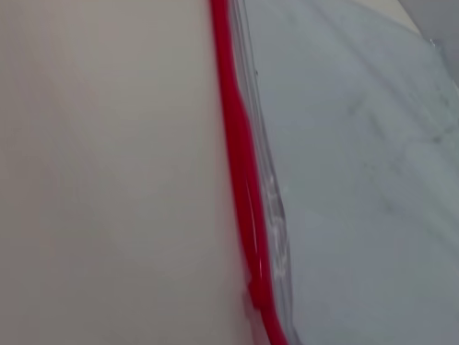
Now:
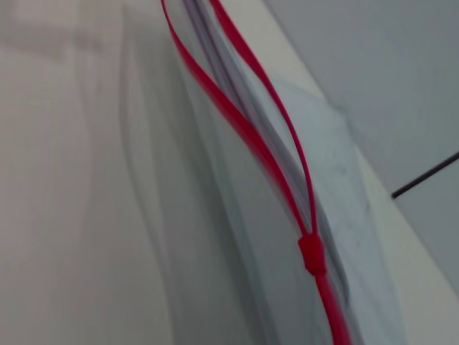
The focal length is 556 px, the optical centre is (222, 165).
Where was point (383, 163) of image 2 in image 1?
out of view
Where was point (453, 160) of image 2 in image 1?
out of view
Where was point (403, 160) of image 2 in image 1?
out of view
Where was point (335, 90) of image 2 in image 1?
[419, 9]
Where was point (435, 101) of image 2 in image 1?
out of view
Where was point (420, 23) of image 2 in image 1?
out of view
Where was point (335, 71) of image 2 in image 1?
out of view
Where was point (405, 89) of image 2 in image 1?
out of view
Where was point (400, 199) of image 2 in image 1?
out of view
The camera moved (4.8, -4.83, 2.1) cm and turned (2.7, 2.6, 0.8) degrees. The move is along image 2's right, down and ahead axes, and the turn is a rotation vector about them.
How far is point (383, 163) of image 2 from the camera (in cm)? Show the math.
Same point in image 1: out of view, so can't triangulate
Depth by eye ≈ 44.2 cm
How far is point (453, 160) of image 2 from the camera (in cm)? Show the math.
Same point in image 1: out of view, so can't triangulate
Depth by eye ≈ 40.6 cm
